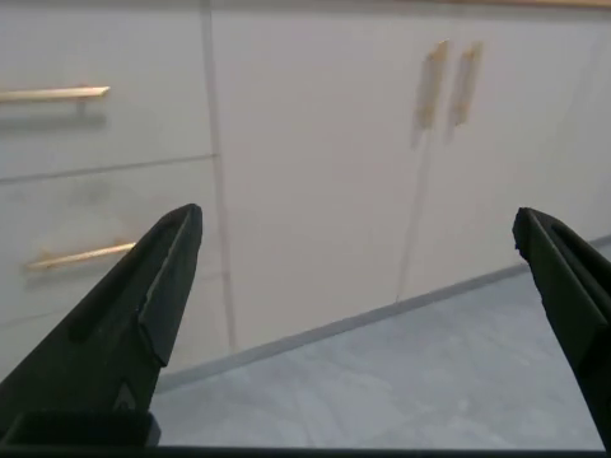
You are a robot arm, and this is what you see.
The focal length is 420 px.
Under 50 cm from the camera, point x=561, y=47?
no

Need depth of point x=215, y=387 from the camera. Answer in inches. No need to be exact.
36 in

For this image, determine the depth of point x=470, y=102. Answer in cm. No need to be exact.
78 cm

